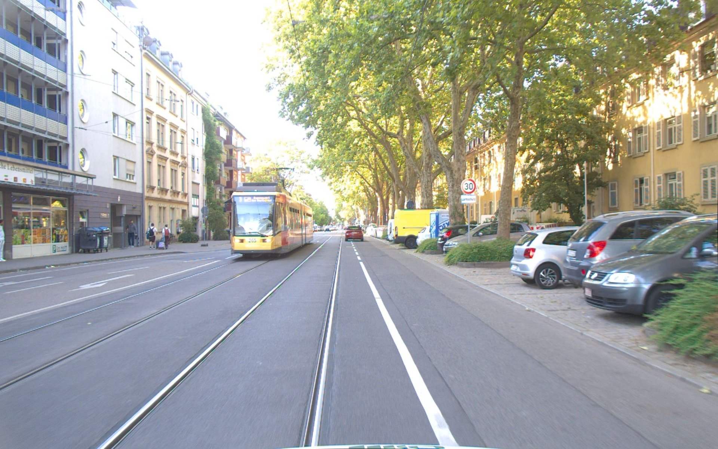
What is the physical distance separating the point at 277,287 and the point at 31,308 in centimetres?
546

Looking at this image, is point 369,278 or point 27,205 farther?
point 27,205

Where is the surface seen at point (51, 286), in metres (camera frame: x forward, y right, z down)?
(16.97, -8.82, 1.75)

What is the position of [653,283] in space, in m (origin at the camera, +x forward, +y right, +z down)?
(9.26, 4.42, 0.92)

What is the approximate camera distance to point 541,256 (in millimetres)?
14987

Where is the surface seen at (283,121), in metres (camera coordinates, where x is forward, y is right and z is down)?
(53.08, -7.19, -8.35)

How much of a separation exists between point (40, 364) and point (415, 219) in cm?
3383

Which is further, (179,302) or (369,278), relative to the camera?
(369,278)

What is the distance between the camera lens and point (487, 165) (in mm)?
72524

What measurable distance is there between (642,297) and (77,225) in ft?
107

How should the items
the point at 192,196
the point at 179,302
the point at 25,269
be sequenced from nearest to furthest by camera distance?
the point at 179,302, the point at 25,269, the point at 192,196

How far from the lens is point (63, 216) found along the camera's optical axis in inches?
1334

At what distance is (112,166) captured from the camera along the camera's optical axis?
4003 centimetres

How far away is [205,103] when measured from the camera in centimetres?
6661

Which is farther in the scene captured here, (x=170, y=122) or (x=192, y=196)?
(x=192, y=196)

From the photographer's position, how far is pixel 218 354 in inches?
287

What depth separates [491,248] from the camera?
73.7 feet

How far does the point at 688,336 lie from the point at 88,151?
118 feet

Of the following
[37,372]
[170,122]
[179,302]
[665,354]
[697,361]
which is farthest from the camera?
[170,122]

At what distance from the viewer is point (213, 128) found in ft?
225

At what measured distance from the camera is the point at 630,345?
317 inches

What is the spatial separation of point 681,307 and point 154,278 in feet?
50.7

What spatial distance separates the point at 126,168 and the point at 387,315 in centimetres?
3729
